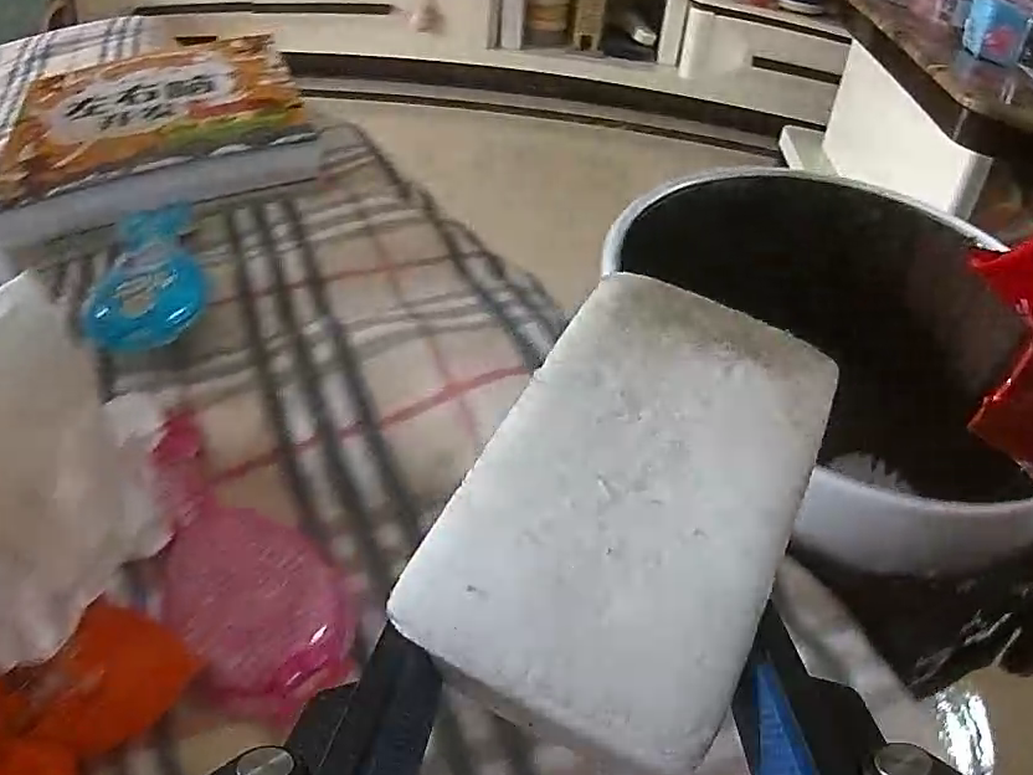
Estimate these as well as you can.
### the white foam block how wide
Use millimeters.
47

